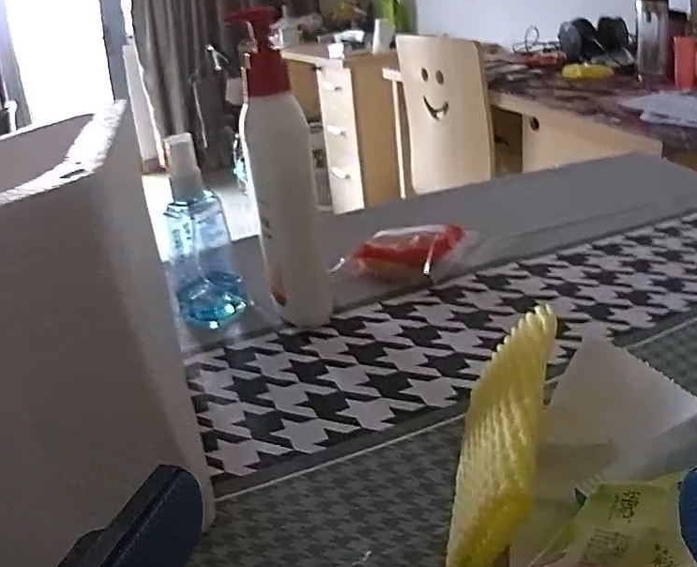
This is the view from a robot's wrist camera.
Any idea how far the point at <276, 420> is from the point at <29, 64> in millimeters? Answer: about 3774 mm
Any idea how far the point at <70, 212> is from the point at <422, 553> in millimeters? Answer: about 177 mm
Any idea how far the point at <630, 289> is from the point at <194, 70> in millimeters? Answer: about 3463 mm
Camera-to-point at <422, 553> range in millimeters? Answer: about 210 mm
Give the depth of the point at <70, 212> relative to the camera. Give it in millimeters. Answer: about 158 mm
